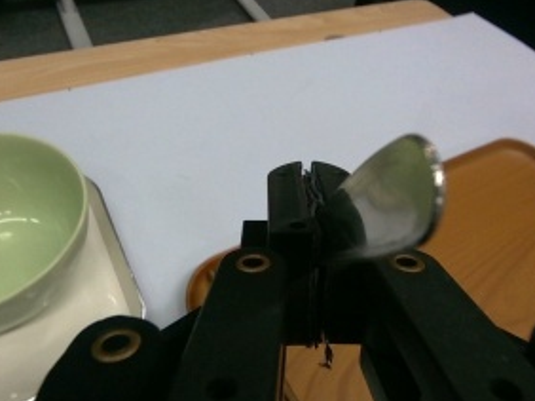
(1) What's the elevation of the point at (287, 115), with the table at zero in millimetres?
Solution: around 0 mm
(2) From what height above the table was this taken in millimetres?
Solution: around 256 mm
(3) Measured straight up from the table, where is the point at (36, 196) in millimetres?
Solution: around 26 mm
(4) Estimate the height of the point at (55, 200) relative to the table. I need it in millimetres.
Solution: around 29 mm
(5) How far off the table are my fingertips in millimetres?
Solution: around 168 mm
